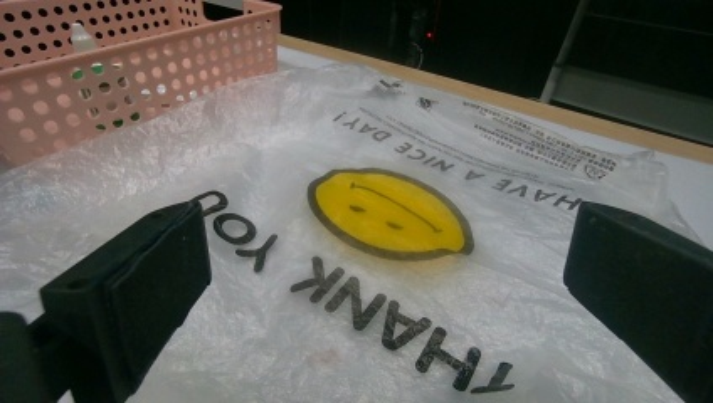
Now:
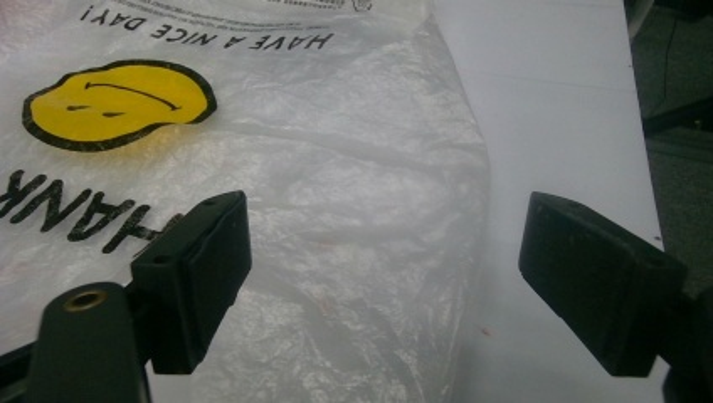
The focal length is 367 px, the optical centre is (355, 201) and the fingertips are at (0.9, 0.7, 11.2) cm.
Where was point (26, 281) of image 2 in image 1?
[350, 378]
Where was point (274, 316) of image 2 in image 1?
out of view
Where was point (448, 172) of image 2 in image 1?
out of view
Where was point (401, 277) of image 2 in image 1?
out of view
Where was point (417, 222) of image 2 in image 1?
out of view
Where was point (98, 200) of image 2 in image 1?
[394, 309]
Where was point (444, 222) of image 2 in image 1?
out of view
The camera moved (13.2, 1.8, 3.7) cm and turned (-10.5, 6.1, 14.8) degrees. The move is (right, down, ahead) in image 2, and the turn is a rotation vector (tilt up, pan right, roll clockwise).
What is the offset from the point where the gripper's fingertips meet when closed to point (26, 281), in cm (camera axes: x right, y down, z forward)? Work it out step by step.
Match in image 1: (350, 378)
Lens distortion: small
Without the rotation = (350, 378) rotated by (10.5, -6.1, -14.8) degrees = (347, 302)
Shift in x = 347 - 26 = 321 px
Pixels from centre = 347 - 355 = -8 px
Depth = (focal length * move right - pixels from centre * move ahead) / shift = (367 * 13.2 - (-8) * 3.7) / 321 = (4844.4 - (-29.6)) / 321 = 4874 / 321 = 15.2 cm
Right of the camera ~ -13.8 cm
Down from the camera ~ 3.3 cm
From the fingertips = (right, down, depth) - fingertips = (-13.8, 3.3, 15.2) - (0.9, 0.7, 11.2) = (-14.7, 2.6, 4.0) cm
Between the fingers? no
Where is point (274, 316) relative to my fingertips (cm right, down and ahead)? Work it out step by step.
Match in image 1: out of view, so can't triangulate
Depth by eye ~ 13.1 cm
Right of the camera = (x - centre x) * depth / focal length = (274 - 355) * 13.1 / 367 = -2.9 cm
Down from the camera = (y - centre y) * depth / focal length = (316 - 201) * 13.1 / 367 = 4.1 cm
From the fingertips = (right, down, depth) - fingertips = (-2.9, 4.1, 13.1) - (0.9, 0.7, 11.2) = (-3.8, 3.4, 1.9) cm
Between the fingers? no
